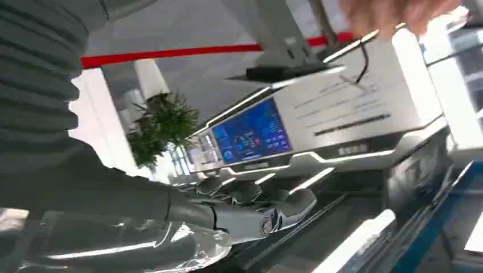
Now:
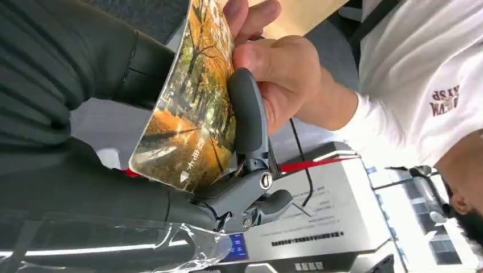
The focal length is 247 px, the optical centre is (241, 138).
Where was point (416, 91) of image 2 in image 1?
out of view
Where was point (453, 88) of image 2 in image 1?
out of view
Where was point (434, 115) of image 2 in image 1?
out of view
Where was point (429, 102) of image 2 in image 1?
out of view
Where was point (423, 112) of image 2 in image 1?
out of view
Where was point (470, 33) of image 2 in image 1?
out of view
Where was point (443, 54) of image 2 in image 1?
out of view
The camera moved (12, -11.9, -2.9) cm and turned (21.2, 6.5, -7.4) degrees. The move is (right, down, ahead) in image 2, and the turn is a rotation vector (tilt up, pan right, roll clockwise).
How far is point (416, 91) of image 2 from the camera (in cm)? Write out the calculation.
Same point in image 1: out of view, so can't triangulate
Depth ≈ 64.3 cm
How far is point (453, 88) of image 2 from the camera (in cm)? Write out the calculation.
Same point in image 1: out of view, so can't triangulate
Depth ≈ 63.9 cm
